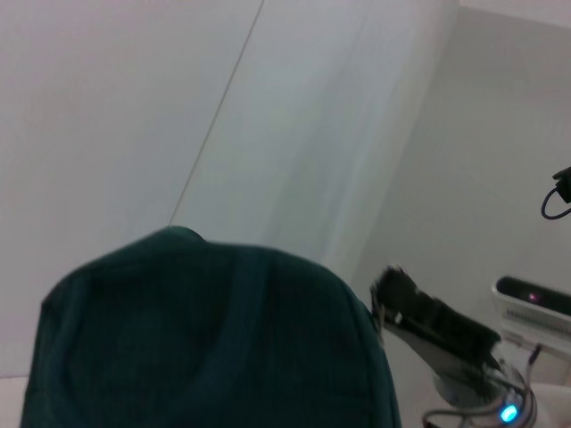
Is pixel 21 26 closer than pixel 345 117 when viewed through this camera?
Yes

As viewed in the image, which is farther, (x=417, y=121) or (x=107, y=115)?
(x=417, y=121)

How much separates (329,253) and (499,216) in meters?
0.507

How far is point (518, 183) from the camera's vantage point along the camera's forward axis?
1.493 metres

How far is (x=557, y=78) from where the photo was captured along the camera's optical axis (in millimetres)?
1522

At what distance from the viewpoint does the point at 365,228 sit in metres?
1.536

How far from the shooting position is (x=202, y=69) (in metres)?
0.657

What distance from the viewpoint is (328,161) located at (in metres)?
1.112

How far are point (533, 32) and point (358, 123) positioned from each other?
0.738 metres

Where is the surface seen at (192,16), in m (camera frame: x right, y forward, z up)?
(-0.097, 0.609, 0.223)

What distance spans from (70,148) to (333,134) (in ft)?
2.090

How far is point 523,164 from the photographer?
4.925 feet

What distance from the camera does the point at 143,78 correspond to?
57.7 centimetres

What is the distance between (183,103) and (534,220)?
114.2cm

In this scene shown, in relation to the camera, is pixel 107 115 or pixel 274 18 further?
pixel 274 18

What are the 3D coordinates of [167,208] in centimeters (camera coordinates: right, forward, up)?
(-14.4, 69.7, 1.1)

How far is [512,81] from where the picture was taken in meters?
1.548

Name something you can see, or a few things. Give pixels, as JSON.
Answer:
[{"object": "small lit indicator", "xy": [532, 296]}, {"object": "loose black cable", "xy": [543, 209]}]
